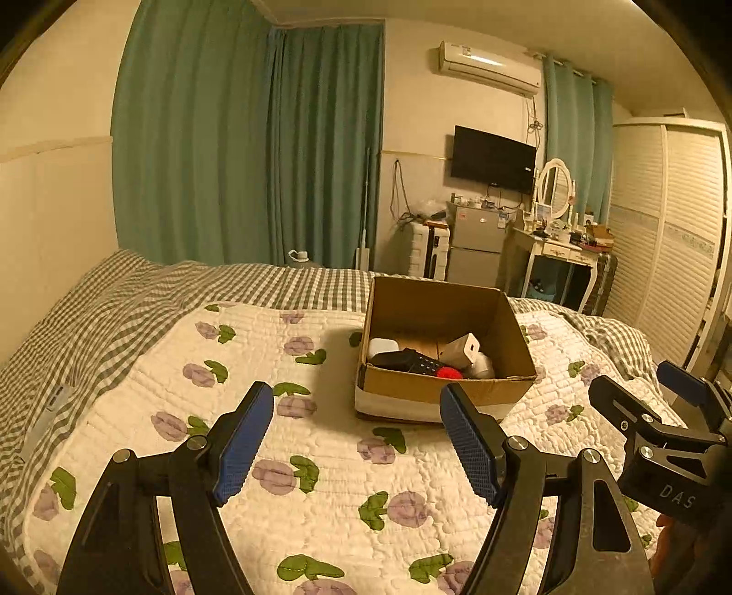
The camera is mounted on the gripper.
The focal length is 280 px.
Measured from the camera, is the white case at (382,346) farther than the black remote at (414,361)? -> yes
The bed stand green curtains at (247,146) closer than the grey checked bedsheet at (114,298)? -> no
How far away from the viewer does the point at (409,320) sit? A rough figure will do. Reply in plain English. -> It's about 474 mm away.
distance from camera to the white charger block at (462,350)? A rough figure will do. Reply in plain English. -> Roughly 373 mm from the viewpoint.
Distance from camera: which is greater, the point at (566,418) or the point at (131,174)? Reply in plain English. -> The farther one is the point at (131,174).
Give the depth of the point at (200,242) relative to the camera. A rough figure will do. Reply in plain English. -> I'd estimate 1315 mm.
